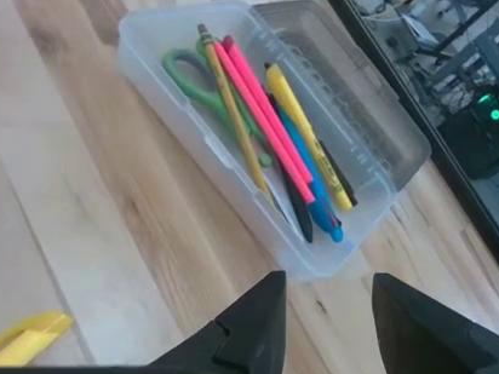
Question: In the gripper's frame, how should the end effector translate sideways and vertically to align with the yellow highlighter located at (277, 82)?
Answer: It's 1.0 inches to the left and 1.9 inches up in the gripper's frame.

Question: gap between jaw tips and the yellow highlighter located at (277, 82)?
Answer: 9.9 inches, roughly.

